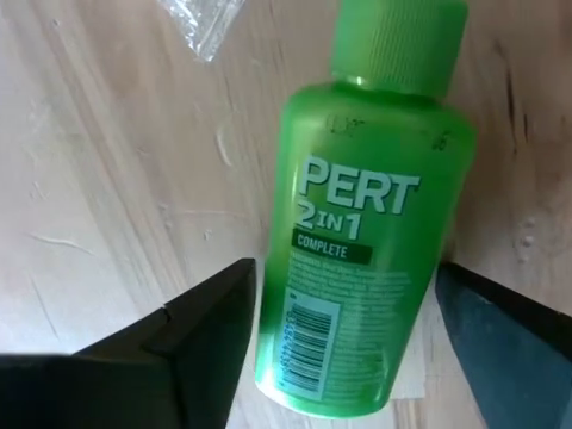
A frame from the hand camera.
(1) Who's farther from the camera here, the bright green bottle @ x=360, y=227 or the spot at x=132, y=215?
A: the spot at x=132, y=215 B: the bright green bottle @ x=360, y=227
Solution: A
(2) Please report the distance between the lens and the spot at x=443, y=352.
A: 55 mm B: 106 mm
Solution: B
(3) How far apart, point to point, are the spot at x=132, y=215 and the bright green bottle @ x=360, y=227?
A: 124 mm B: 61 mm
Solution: B
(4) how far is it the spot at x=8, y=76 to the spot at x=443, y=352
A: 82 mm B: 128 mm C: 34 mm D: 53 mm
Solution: B
